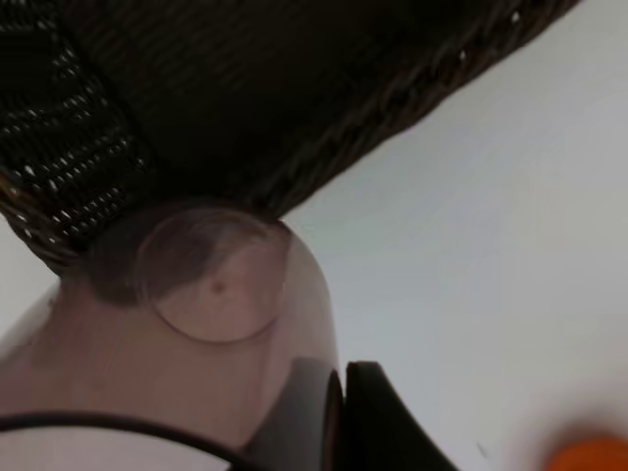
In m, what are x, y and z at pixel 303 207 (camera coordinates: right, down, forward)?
(-0.009, -0.017, 0.309)

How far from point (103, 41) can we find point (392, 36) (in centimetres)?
14.2

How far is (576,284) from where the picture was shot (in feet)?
0.998

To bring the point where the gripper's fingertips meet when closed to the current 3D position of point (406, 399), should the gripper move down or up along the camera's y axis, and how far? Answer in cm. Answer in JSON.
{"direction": "down", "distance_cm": 5.8}

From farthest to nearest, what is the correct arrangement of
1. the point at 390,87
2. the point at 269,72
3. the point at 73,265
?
the point at 269,72 → the point at 73,265 → the point at 390,87

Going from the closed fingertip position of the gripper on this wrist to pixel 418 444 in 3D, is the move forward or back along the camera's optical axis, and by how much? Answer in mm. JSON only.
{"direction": "back", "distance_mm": 35}

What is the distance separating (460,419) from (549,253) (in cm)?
10.3

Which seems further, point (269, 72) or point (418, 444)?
point (269, 72)

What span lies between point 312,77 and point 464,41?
4.30 inches

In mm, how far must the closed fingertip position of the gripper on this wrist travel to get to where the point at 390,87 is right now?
111

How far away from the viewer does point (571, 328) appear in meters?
0.310

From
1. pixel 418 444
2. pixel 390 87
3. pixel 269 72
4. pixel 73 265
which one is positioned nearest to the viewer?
pixel 418 444

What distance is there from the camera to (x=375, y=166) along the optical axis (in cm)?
30.0

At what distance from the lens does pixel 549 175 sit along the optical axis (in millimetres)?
293

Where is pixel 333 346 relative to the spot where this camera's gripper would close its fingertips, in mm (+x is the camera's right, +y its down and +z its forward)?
(3, 26, 189)

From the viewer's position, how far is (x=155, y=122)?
11.93 inches

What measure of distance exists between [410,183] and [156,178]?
12.8 centimetres

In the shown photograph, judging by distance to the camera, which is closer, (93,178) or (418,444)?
(418,444)

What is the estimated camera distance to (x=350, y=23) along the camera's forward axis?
280 millimetres

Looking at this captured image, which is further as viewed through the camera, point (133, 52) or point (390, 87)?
point (133, 52)

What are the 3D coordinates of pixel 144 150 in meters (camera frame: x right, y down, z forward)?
(-0.089, -0.045, 0.304)

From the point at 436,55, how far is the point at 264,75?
0.390 feet

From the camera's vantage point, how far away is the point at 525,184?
29.5 cm

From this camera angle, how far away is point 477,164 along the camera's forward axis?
295mm

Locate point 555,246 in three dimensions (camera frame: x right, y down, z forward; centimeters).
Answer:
(11.8, 0.4, 30.1)

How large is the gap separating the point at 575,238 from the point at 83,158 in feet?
0.780

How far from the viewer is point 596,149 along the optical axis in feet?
0.944
